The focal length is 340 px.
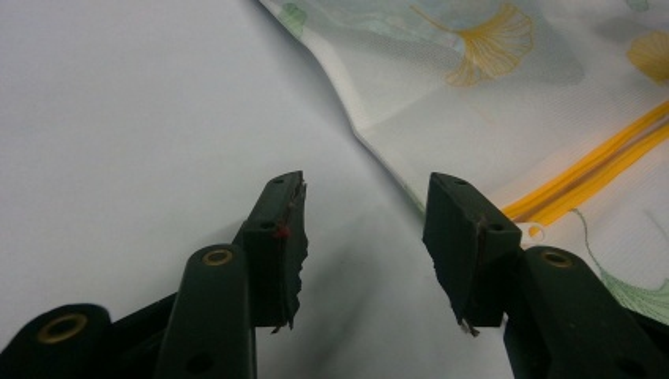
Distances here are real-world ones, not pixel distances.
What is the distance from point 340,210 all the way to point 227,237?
45mm

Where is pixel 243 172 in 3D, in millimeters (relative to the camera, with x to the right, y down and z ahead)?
(-38, -7, 143)

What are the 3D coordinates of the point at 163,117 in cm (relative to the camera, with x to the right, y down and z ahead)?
(-7.6, -3.2, 15.2)

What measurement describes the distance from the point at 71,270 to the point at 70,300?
0.01 meters

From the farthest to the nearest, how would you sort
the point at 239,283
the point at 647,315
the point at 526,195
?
the point at 526,195 > the point at 647,315 > the point at 239,283

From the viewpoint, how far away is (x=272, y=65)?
17.3cm

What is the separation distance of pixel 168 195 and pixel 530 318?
0.416ft

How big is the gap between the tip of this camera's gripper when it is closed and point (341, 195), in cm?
3.1

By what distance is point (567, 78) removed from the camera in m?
0.18

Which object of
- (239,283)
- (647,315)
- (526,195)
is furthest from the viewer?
(526,195)

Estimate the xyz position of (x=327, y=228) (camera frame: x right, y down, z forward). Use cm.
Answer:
(-0.3, 1.5, 13.6)

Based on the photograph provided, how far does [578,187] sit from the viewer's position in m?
0.15

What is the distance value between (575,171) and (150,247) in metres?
0.18

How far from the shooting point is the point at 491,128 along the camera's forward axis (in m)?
0.16

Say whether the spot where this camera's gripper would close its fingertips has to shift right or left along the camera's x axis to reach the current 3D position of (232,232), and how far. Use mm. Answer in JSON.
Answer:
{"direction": "left", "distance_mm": 48}

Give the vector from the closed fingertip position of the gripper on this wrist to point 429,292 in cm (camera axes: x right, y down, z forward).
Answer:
(2.6, 3.1, 1.3)

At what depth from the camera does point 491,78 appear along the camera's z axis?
17.6 centimetres

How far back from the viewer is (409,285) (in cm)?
12.7

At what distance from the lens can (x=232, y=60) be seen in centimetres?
17.2

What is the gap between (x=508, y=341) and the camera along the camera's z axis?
0.228 ft

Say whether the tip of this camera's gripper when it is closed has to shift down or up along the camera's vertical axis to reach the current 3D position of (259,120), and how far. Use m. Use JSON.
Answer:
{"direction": "up", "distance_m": 0.039}

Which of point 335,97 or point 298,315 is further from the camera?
point 335,97

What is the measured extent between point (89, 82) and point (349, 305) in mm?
154

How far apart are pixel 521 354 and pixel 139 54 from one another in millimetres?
195

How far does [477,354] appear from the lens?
11.6 centimetres

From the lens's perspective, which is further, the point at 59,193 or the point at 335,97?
the point at 335,97
